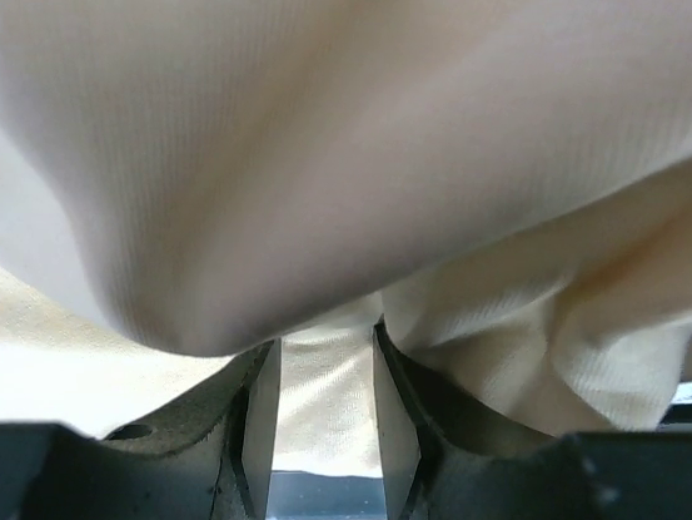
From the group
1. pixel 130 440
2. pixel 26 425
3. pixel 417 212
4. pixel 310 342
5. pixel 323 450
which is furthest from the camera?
pixel 323 450

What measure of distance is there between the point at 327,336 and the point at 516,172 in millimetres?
87

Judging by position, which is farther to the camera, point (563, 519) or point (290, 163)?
point (290, 163)

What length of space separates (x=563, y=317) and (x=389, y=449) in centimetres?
5.3

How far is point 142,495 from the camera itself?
0.155ft

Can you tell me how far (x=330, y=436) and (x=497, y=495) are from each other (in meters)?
0.155

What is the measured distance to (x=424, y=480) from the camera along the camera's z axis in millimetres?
69

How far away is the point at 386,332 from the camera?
0.450 feet

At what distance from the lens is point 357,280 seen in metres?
0.101

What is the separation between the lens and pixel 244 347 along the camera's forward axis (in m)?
0.118

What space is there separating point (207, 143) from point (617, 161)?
7.8cm

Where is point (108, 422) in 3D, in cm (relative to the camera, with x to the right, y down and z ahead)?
(-9.9, 6.7, 19.7)

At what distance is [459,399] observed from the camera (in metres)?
0.091

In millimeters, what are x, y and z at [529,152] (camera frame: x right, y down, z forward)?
(32, -18, 85)

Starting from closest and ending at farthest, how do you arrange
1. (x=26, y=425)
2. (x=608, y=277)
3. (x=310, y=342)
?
(x=26, y=425) → (x=608, y=277) → (x=310, y=342)

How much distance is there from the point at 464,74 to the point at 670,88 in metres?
0.032

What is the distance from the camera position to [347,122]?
91 mm

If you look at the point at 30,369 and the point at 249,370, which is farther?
the point at 30,369

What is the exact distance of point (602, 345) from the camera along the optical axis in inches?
4.50

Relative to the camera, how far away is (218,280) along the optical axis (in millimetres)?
107

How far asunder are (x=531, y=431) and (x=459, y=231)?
38 mm

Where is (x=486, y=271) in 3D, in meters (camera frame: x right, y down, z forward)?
(0.032, 0.003, 0.114)
